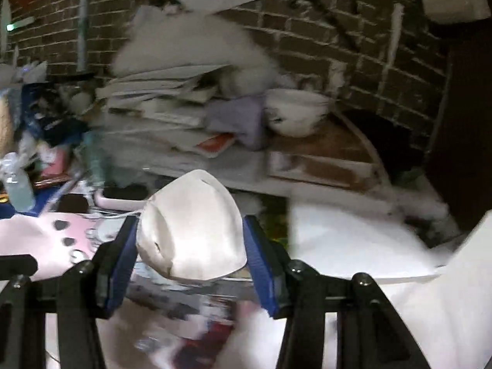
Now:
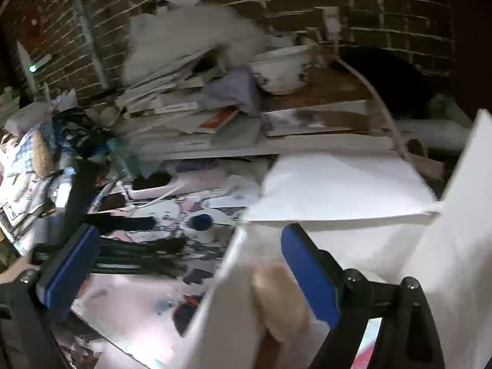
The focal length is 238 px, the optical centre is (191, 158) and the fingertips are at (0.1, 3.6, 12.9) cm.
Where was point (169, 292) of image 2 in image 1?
[148, 325]
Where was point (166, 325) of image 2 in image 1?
[154, 366]
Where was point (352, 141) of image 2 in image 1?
[355, 200]
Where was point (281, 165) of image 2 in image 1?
[298, 212]
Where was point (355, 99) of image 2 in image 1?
[359, 160]
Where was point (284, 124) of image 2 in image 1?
[287, 167]
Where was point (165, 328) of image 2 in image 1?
out of view
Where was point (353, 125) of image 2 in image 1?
[353, 183]
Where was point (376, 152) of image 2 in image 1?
[377, 215]
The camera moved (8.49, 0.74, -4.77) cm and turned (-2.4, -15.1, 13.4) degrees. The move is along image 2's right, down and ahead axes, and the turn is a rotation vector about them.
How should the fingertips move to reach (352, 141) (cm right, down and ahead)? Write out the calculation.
Same point in image 1: (355, 200)
Lens distortion: too large to triangulate
Depth ≈ 22.9 cm
Right of the camera ≈ 18.6 cm
Down from the camera ≈ -1.9 cm
From the fingertips = (right, down, depth) - fingertips = (18.6, -1.9, 22.9) - (0.1, 3.6, 12.9) = (18.5, -5.5, 10.0) cm
Is that point where the fingertips would close? no
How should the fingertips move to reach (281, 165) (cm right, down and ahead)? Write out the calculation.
Same point in image 1: (298, 212)
Lens distortion: too large to triangulate
Depth ≈ 23.2 cm
Right of the camera ≈ 9.2 cm
Down from the camera ≈ 0.7 cm
From the fingertips = (right, down, depth) - fingertips = (9.2, 0.7, 23.2) - (0.1, 3.6, 12.9) = (9.1, -2.9, 10.3) cm
Is that point where the fingertips would close? no
